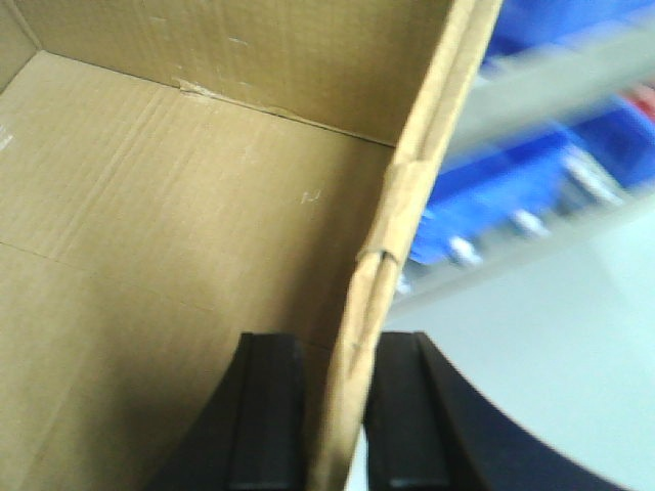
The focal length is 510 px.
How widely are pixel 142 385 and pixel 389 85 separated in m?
0.21

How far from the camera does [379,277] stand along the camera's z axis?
10.9 cm

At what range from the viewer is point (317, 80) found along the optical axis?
1.000 ft

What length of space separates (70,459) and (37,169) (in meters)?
0.18

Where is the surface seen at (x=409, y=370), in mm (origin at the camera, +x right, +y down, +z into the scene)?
(16, 26, 94)

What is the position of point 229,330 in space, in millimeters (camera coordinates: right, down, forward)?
(-54, 57, 283)

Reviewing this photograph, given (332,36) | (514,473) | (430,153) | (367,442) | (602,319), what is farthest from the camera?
(602,319)

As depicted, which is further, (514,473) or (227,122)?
(227,122)

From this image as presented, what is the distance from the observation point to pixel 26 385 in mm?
276

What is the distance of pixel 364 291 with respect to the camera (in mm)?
108

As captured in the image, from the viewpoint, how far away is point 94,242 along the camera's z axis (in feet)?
1.02

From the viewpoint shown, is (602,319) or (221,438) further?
(602,319)

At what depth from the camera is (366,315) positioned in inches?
4.07

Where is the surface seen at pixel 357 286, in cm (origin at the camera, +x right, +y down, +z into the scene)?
(0.7, 1.2, 10.8)

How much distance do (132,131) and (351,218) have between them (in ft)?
0.53

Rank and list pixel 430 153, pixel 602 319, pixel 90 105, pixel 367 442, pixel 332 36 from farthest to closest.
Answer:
1. pixel 602 319
2. pixel 90 105
3. pixel 332 36
4. pixel 430 153
5. pixel 367 442

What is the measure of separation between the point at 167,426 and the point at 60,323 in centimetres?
8.8

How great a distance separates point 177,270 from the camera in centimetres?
30.1

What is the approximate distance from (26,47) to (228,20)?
17.9 cm

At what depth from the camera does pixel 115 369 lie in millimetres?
278

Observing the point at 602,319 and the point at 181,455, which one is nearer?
the point at 181,455

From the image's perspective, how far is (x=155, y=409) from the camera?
26.7 centimetres
